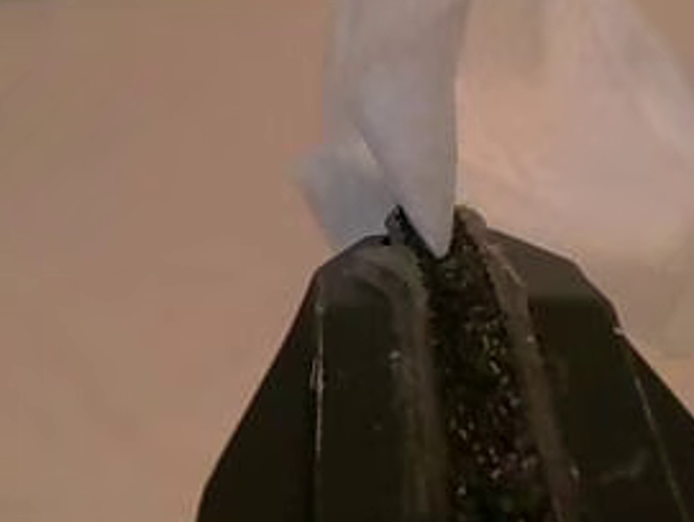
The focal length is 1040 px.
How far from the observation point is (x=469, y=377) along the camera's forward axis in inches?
2.88

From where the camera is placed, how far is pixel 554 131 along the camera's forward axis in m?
0.144

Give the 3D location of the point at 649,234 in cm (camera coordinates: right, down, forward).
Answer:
(4.2, -0.4, 14.5)

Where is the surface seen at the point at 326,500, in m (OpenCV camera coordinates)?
(-0.001, 0.014, 0.064)

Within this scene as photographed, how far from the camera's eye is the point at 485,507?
0.212ft

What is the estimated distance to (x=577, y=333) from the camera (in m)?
0.075

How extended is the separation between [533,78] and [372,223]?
2.12 inches

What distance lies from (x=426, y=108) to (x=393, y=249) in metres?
0.014

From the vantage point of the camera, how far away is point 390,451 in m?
0.066

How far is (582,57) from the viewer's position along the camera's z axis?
14.8 centimetres

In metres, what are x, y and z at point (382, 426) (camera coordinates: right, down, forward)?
(0.002, 0.011, 0.068)

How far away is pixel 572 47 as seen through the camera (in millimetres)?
147

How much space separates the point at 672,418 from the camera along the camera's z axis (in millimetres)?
70

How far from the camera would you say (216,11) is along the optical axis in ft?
2.747
